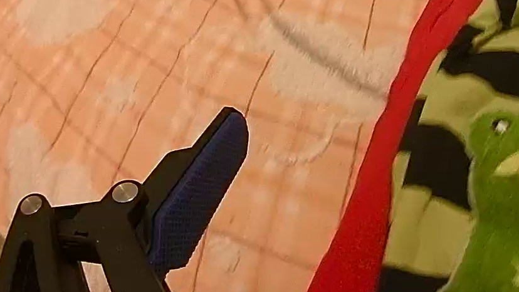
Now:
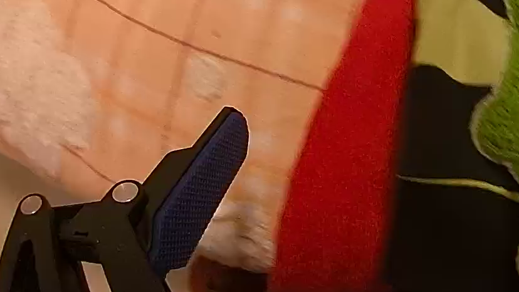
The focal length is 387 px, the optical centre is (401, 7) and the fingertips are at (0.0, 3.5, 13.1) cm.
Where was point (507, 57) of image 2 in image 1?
[466, 249]
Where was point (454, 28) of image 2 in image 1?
[419, 231]
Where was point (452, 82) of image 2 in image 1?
[414, 276]
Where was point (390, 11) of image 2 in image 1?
[370, 212]
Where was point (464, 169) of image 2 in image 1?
out of view
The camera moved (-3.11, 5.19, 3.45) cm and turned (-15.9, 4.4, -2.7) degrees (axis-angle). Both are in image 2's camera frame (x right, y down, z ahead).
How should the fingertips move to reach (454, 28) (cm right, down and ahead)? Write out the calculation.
In image 1: (419, 231)
Lens distortion: too large to triangulate
Depth ~ 15.8 cm
Right of the camera = (x - centre x) * depth / focal length = (454 - 401) * 15.8 / 387 = 2.2 cm
Down from the camera = (y - centre y) * depth / focal length = (28 - 7) * 15.8 / 387 = 0.9 cm
Offset = (right, down, depth) - fingertips = (2.2, 0.9, 15.8) - (0.0, 3.5, 13.1) = (2.2, -2.6, 2.7) cm
Between the fingers? no
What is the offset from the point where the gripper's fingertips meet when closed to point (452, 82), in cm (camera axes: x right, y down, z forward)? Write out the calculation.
In image 1: (414, 276)
Lens distortion: noticeable, but triangulation still works here
Corrected for the turn = (414, 276) rotated by (15.9, -4.4, 2.7) degrees = (376, 139)
Parallax in x = 376 - 452 = -76 px
Pixels from centre = 376 - 401 = -25 px
Depth = (focal length * move right - pixels from centre * move ahead) / parallax = (387 * (-3.11) - (-25) * 3.45) / (-76) = (-1203.57 - (-86.25)) / (-76) = -1117.32 / (-76) = 14.7 cm
Right of the camera = (x - centre x) * depth / focal length = (452 - 401) * 14.7 / 387 = 1.9 cm
Down from the camera = (y - centre y) * depth / focal length = (82 - 7) * 14.7 / 387 = 2.8 cm
Offset = (right, down, depth) - fingertips = (1.9, 2.8, 14.7) - (0.0, 3.5, 13.1) = (1.9, -0.7, 1.6) cm
Between the fingers? no
